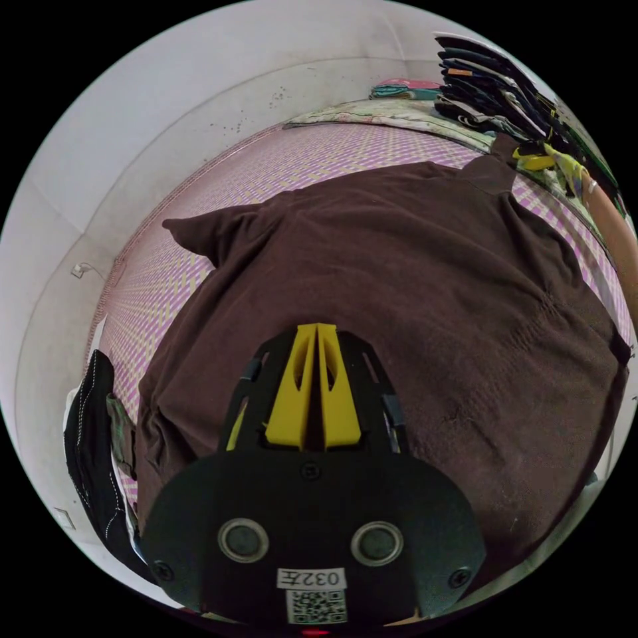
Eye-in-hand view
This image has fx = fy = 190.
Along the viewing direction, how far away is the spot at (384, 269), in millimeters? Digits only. 168
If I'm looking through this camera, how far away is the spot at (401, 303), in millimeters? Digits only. 149
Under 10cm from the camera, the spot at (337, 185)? No.
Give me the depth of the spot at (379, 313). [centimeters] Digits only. 15.1
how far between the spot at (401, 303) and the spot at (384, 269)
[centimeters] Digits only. 4.0
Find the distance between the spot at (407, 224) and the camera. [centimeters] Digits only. 17.9
